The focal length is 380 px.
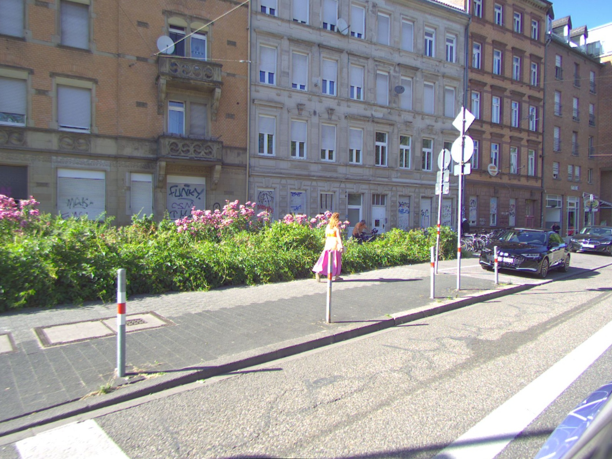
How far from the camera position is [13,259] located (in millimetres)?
6166

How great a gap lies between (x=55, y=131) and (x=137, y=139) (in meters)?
3.16

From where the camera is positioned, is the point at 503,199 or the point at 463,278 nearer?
the point at 463,278

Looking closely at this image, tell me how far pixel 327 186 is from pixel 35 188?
44.9 feet

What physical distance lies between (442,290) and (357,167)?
14.1 metres

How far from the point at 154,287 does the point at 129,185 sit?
10.5 metres

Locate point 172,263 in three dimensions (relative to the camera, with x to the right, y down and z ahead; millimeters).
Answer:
(-2761, 678, 7652)

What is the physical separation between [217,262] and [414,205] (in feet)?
59.2

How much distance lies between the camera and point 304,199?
67.3 feet

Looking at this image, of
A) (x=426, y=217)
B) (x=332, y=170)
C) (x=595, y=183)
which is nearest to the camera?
(x=332, y=170)

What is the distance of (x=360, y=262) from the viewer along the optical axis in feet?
38.6

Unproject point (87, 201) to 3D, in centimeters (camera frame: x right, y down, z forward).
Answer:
(-935, -117, 1558)

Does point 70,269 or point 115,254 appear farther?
point 115,254

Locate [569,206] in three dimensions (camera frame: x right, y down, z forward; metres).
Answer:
(21.31, -1.83, 32.61)

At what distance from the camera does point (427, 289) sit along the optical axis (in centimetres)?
853

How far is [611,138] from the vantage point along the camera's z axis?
35.4 m

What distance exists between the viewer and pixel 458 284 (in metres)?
9.29

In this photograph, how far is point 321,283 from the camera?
8920mm

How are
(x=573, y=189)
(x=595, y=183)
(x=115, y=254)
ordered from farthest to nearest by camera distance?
(x=595, y=183) → (x=573, y=189) → (x=115, y=254)

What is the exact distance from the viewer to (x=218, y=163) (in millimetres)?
16900

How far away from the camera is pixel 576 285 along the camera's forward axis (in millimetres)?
10561

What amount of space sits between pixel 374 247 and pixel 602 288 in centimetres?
661

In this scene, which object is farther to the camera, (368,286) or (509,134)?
(509,134)
